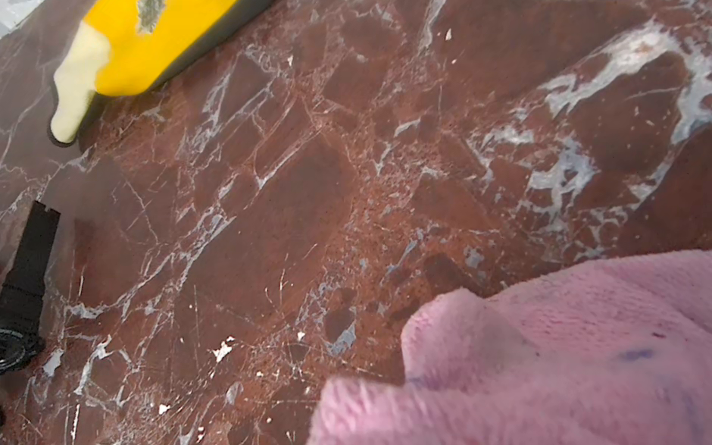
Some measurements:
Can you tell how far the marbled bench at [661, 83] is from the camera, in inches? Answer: 8.0 inches.
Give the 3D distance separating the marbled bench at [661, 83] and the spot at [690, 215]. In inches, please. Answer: 2.0 inches.
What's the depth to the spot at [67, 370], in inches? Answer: 13.4 inches.
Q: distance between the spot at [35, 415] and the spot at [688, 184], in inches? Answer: 15.8 inches.
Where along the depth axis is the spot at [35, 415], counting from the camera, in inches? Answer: 13.6 inches.
